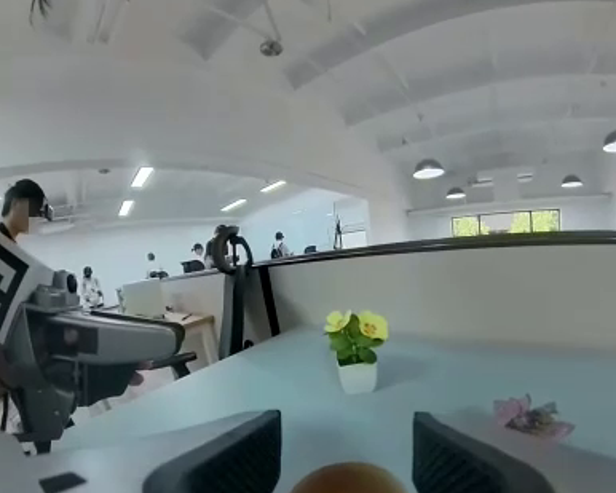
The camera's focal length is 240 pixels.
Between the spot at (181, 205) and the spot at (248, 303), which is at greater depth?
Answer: spot at (181, 205)
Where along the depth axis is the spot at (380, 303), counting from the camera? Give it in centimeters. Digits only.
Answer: 65
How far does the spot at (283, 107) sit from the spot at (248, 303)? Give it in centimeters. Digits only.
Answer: 351
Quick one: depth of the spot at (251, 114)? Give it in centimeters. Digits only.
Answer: 329
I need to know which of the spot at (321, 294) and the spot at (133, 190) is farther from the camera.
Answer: spot at (133, 190)
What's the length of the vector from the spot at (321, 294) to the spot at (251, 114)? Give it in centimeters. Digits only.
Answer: 332
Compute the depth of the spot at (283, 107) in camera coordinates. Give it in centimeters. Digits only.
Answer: 361
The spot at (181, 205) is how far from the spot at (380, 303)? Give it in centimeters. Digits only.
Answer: 562
